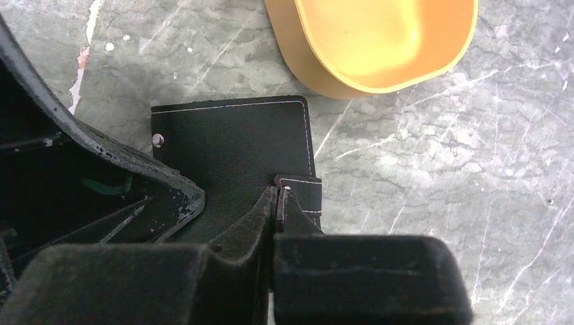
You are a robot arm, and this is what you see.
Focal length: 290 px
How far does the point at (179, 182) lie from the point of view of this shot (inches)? Close to 5 in.
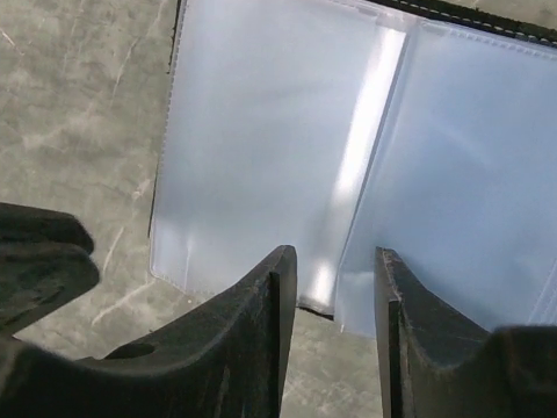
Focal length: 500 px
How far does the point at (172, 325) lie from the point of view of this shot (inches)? Close to 4 in.
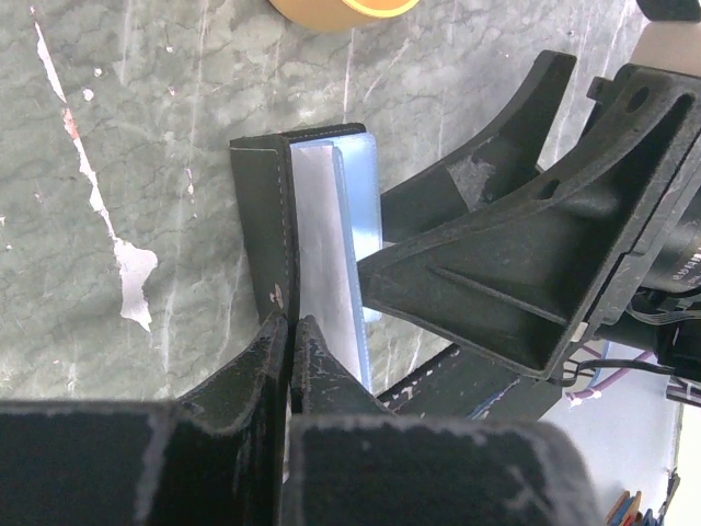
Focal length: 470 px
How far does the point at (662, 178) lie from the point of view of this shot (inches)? Close to 5 in.
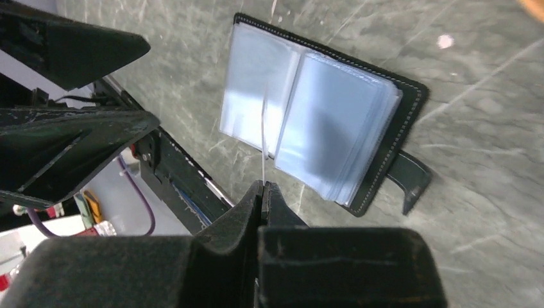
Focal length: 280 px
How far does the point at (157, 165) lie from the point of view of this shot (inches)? Close to 16 in.
